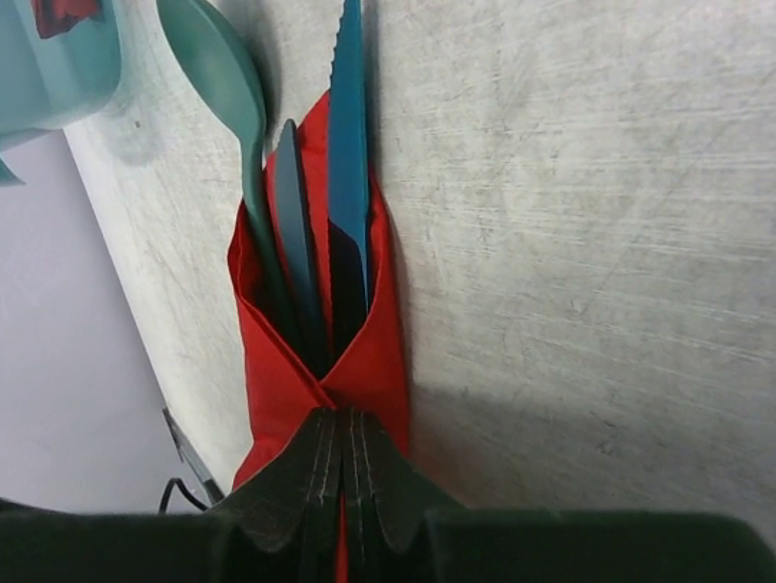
If this photo were turned upside down, which would then appear higher in it: the blue knife at [292, 206] or the teal spoon at [212, 55]?
Answer: the blue knife
Would the teal spoon at [212, 55] mostly fit inside a crop of the image's right half?
Answer: no
If a banner gradually covered the image from the top down, which of the blue knife at [292, 206] or the teal spoon at [212, 55] would be hidden first?
Answer: the teal spoon
Which vertical line of a 3x3 composition grid lies farther from the teal spoon at [212, 55]: left or right?
Answer: right
